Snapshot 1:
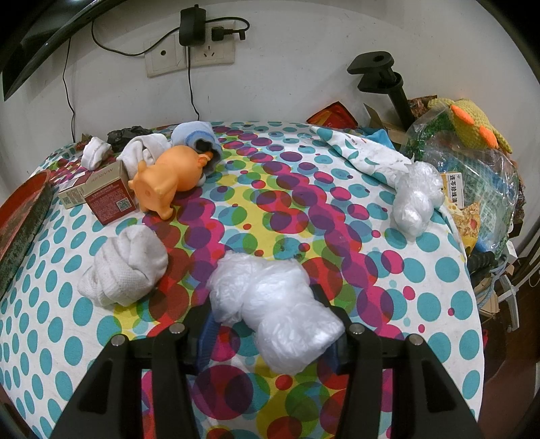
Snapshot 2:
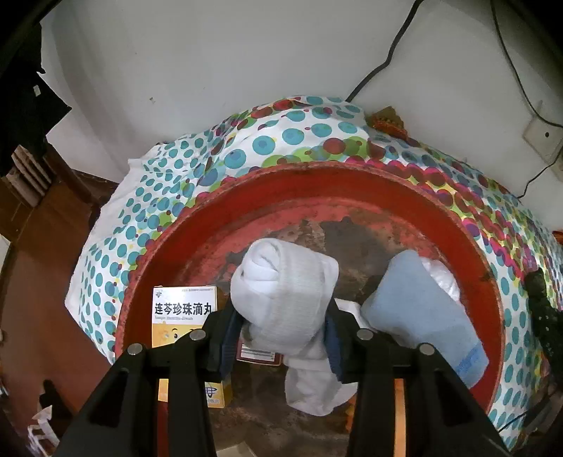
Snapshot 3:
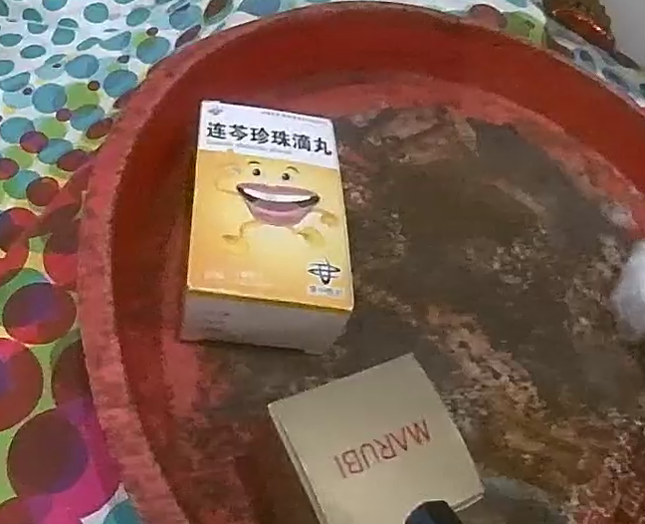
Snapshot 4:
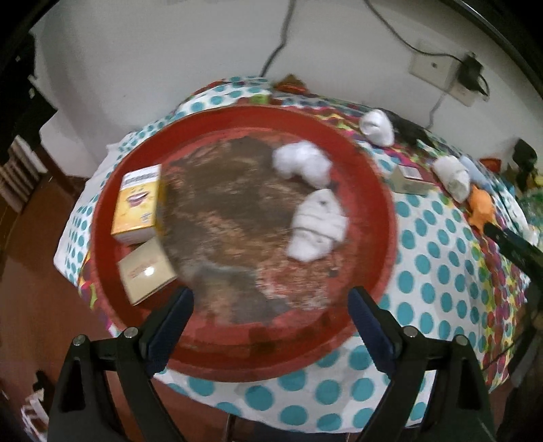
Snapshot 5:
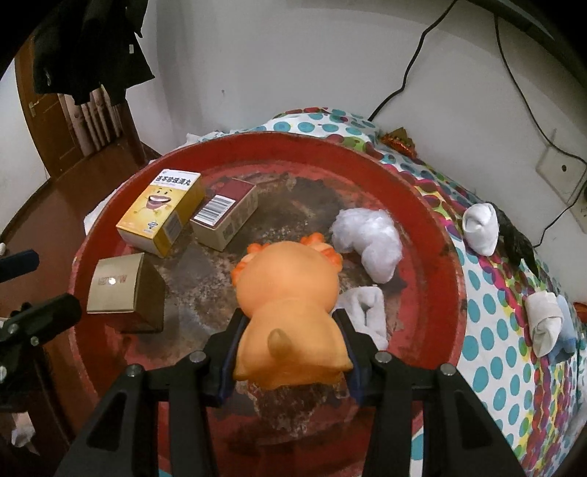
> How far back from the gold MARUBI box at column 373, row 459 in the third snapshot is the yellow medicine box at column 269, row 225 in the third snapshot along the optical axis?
The gap is 5.2 centimetres.
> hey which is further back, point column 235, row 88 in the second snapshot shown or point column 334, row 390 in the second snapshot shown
I think point column 235, row 88 in the second snapshot shown.
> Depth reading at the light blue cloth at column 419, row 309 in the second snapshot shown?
It's 9.8 centimetres away.
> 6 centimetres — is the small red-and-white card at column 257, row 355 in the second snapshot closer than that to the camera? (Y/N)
N
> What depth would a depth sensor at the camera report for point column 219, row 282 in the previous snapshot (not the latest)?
18.2 centimetres from the camera.
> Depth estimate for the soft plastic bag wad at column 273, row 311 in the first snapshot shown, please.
7.9 centimetres or so.
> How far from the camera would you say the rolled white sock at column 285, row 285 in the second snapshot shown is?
That's 8.4 centimetres.
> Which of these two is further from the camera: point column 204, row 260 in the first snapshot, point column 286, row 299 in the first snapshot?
It's point column 204, row 260 in the first snapshot.
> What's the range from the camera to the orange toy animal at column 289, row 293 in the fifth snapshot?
Somewhere near 9.3 centimetres.
